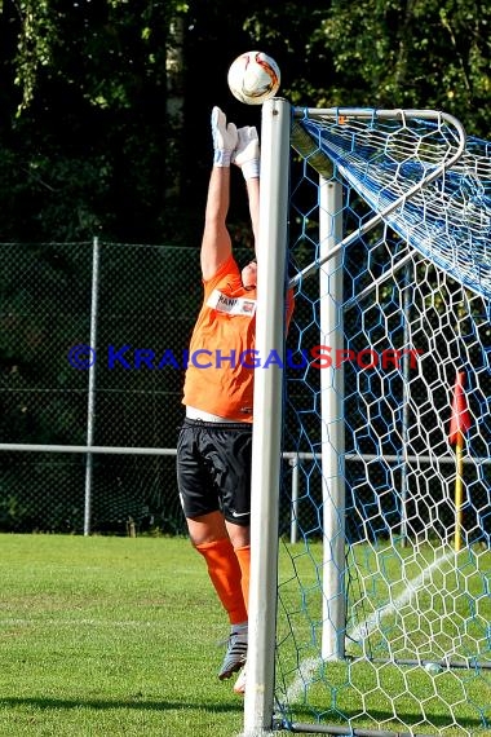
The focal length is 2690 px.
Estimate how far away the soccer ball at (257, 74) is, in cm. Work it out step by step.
Edge pixels: (254, 50), (254, 105)
Actual size ≈ 22.6 cm
Size in pixels = 105 - 50 = 55 px
Distance from the camera = focal length · actual size / size in pixels = 2690 · 22.6 / 55 = 1105.3 cm
